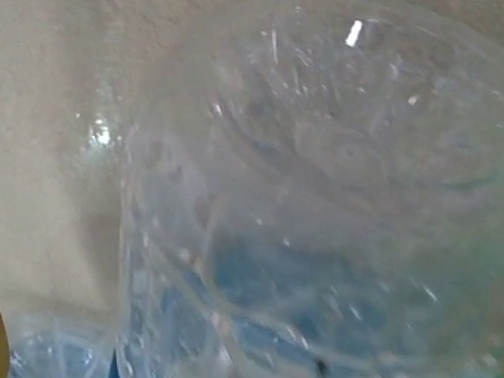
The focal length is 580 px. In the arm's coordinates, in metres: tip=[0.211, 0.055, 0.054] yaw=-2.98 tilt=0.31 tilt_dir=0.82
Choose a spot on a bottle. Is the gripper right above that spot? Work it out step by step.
Bottle: pixel (358, 198)
Spot straight below the gripper: (304, 161)
Offset right in the picture ≈ 0.013 m
Offset up in the picture ≈ 0.010 m (measured parallel to the ground, though from here the point appears below the landing spot)
Picture right, in the arm's axes = (cos(yaw), sin(yaw)) = (cos(-2.98), sin(-2.98)) = (-0.987, -0.161)
Picture up, in the arm's axes = (-sin(yaw), cos(yaw)) = (0.161, -0.987)
Move = offset right * picture right + offset up * picture up = 0.013 * (-0.987, -0.161) + 0.010 * (0.161, -0.987) = (-0.011, -0.012) m
New position = tip + move = (0.211, 0.055) + (-0.011, -0.012) = (0.200, 0.043) m
Distance to move = sqrt((-0.011)^2 + (-0.012)^2) = 0.016 m
Lined up (within 0.02 m)? 0.016 < 0.02, so yes
